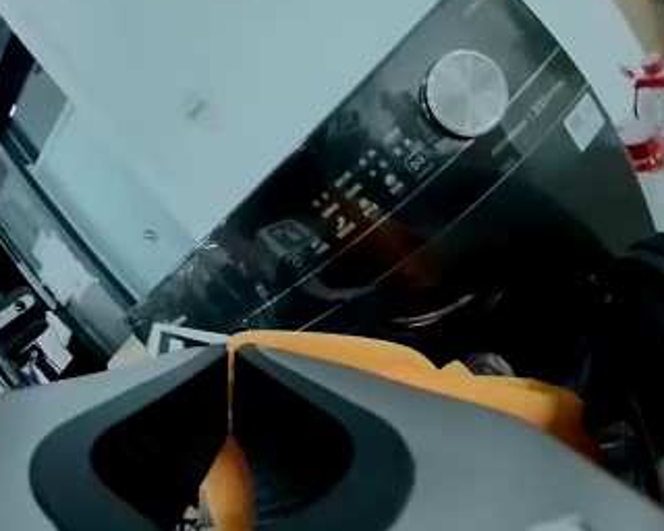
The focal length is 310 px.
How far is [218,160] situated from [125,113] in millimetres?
432

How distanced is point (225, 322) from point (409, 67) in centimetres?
31.0

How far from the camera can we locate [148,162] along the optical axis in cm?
99.2

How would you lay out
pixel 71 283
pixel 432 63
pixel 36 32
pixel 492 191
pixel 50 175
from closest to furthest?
pixel 432 63 → pixel 492 191 → pixel 36 32 → pixel 50 175 → pixel 71 283

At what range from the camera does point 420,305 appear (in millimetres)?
313

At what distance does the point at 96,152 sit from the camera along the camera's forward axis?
1281 millimetres

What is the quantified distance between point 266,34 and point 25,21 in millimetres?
1181

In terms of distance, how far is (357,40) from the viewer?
2.590 feet

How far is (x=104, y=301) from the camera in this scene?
1.72m

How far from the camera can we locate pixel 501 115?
21.6cm

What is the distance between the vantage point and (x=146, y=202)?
1.42 m

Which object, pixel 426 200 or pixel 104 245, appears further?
pixel 104 245

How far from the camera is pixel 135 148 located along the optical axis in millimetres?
964

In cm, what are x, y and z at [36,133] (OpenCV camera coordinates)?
(-185.1, -77.2, 128.0)

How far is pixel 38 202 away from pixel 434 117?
219.3cm

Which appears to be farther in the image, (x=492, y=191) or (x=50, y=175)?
(x=50, y=175)

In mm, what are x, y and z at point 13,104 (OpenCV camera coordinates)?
(-2059, -985, 1169)

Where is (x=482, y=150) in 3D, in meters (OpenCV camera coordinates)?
(0.125, -0.086, 0.243)

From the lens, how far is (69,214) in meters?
1.47

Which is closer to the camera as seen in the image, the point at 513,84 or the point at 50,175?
the point at 513,84

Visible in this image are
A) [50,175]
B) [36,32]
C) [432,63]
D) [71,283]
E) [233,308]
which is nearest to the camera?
[432,63]

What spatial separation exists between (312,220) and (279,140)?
773 millimetres

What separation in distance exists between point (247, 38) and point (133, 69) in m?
0.46
